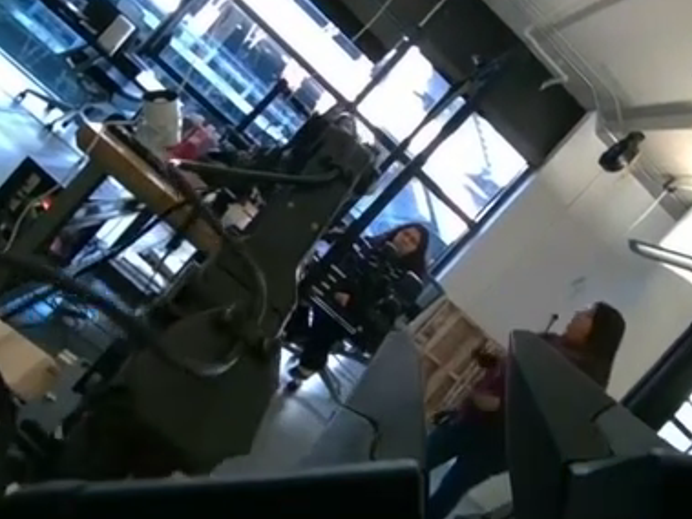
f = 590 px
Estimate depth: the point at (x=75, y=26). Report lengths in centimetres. approximately 387.7 centimetres
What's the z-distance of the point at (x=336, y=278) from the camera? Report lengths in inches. approximately 83.4 inches
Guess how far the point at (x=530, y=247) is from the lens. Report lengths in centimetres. approximately 439.1 centimetres
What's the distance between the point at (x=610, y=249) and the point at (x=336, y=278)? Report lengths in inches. approximately 118.3 inches
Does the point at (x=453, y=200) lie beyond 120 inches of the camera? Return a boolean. true
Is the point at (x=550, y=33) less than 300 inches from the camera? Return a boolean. true
